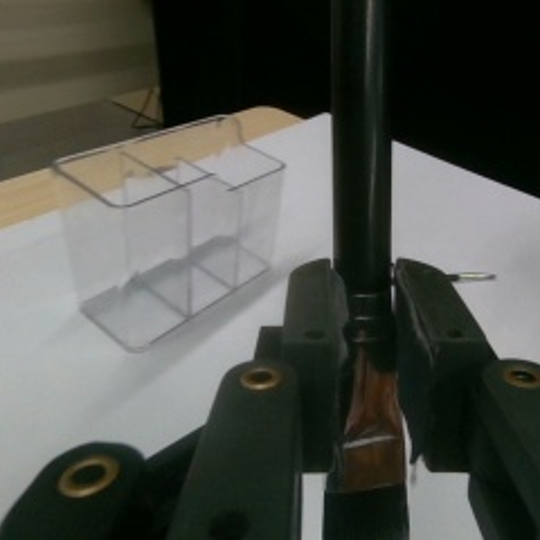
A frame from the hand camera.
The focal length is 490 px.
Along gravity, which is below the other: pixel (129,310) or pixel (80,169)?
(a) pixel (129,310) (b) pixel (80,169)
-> (a)
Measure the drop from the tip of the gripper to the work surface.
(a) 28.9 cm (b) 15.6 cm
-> (b)
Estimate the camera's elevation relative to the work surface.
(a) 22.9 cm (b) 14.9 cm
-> (a)
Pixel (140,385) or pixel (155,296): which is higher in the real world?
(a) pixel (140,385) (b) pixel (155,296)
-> (b)
